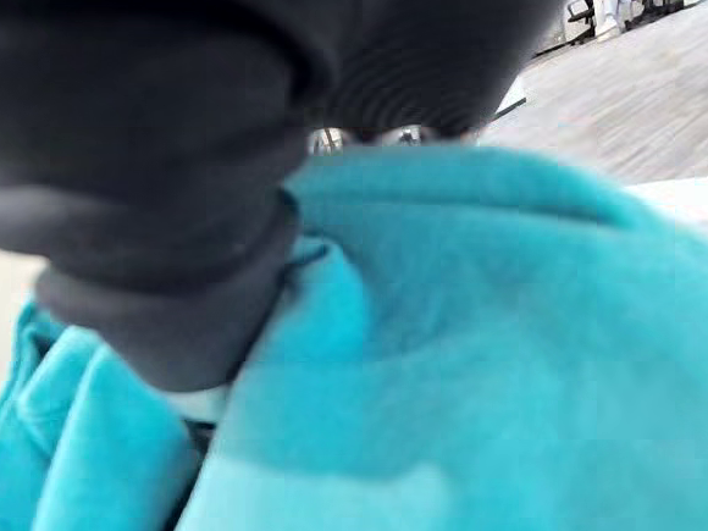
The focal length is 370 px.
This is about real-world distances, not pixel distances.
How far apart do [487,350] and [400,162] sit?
0.04m

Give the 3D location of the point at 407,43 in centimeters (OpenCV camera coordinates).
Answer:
(0.7, -3.1, 5.3)

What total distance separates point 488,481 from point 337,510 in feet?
0.09

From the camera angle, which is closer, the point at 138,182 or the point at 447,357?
the point at 138,182

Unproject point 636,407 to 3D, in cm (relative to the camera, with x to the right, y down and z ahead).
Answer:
(5.5, 2.8, 7.1)

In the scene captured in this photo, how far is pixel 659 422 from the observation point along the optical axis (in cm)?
6.9

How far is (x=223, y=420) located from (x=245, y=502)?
1.5 cm

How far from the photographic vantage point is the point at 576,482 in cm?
6.4

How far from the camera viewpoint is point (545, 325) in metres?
0.08

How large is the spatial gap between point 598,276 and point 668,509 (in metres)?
0.04

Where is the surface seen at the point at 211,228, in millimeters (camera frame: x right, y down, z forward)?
(-21, -5, 53)

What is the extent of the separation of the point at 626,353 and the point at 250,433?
0.08m

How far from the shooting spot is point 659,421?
0.07 m

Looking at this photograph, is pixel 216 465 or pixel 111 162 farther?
pixel 216 465

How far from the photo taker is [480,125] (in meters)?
0.08

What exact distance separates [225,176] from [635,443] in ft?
0.28

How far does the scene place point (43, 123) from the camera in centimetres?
4.0

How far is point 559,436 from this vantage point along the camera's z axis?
0.221 ft

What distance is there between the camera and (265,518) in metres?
0.06

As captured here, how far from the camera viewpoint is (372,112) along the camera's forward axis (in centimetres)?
6.7
